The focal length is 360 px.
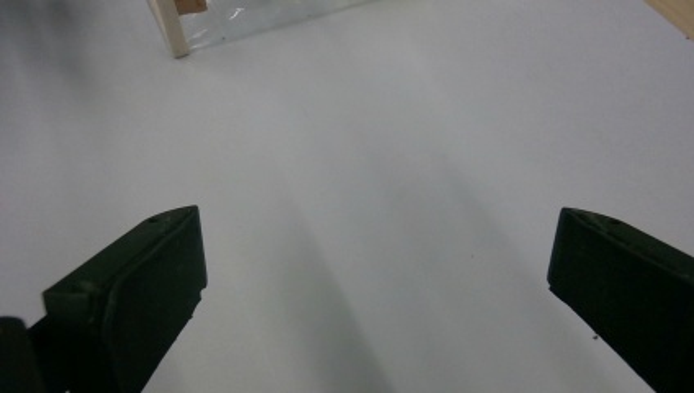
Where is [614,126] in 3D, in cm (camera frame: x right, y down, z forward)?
(17.9, -4.6, 23.6)

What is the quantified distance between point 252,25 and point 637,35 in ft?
0.959

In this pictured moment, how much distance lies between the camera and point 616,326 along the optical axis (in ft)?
0.238

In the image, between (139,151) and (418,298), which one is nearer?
(418,298)

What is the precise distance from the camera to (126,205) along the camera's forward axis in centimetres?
19.3

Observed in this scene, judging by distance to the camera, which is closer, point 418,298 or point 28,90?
point 418,298

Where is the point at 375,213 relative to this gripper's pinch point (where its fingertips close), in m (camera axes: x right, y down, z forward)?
(0.008, 0.003, 0.087)

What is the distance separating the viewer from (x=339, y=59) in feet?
0.801

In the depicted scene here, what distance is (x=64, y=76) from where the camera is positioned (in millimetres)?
225

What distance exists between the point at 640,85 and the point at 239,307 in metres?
0.305

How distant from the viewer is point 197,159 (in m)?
0.207

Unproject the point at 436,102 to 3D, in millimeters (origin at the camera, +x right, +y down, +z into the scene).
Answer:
(59, -62, 235)

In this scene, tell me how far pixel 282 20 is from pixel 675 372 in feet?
0.889

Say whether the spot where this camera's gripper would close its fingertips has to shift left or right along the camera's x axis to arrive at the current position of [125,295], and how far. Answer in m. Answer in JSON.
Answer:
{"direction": "left", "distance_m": 0.045}

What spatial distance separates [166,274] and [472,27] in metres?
0.275

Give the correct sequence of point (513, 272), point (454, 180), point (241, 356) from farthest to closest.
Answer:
point (454, 180), point (513, 272), point (241, 356)

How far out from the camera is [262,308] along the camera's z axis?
17.6 cm

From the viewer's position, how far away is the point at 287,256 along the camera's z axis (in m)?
0.187

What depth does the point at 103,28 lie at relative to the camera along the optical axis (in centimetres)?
24.3

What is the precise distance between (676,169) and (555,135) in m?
0.078

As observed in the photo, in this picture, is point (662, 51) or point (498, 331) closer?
point (498, 331)

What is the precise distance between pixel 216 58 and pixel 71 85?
9.1 cm

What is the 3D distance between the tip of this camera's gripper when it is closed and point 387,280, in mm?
83

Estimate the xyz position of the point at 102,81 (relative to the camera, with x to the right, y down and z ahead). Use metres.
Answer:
(-0.156, -0.074, 0.226)

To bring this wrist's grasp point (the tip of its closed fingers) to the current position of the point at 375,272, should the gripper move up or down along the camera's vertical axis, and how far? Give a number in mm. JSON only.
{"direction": "down", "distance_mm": 33}

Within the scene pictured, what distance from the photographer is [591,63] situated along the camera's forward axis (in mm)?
258

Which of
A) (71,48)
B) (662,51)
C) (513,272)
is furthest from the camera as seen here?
(662,51)
